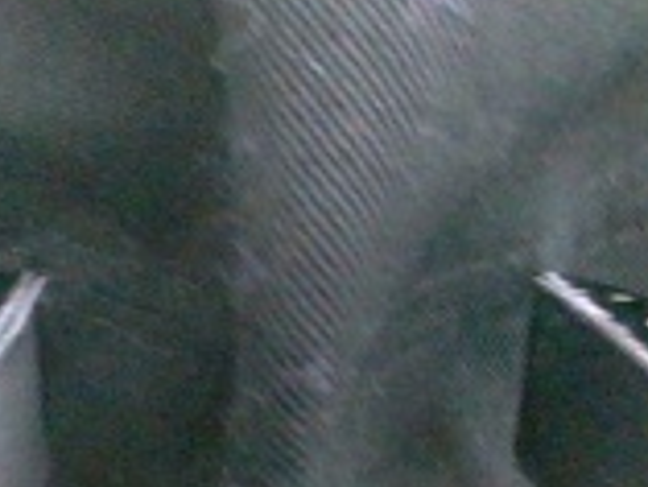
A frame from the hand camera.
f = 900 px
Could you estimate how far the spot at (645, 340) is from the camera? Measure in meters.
Approx. 0.083 m
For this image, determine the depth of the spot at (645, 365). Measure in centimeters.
Approx. 7.8 cm
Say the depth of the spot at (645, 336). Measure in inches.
Approx. 3.3 in
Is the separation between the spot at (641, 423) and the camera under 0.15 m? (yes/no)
Yes
